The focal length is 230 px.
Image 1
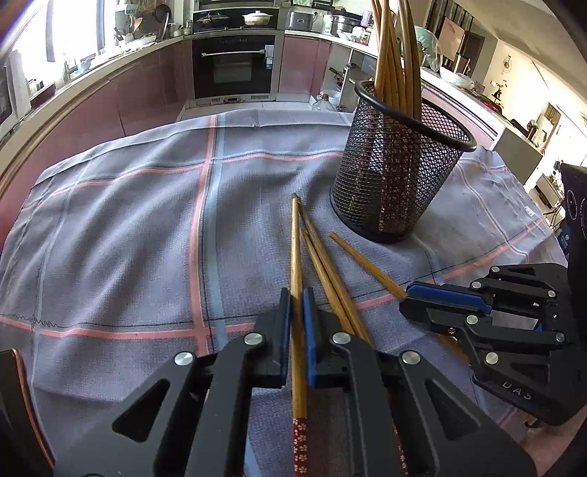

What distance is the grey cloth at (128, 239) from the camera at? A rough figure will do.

5 inches

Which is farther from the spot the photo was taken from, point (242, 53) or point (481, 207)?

point (242, 53)

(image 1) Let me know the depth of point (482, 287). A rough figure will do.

4 inches

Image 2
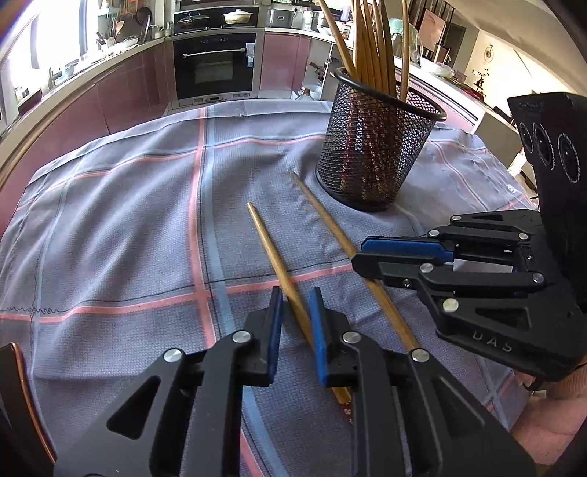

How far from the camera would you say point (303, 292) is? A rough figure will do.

5 inches

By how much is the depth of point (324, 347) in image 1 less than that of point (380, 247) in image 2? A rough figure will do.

2 inches

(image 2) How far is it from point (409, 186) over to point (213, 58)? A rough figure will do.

87 inches

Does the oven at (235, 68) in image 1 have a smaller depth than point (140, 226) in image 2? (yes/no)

no

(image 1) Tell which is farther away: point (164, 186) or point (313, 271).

point (164, 186)

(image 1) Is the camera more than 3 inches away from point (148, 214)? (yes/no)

yes

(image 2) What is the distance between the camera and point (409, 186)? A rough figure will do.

8 inches

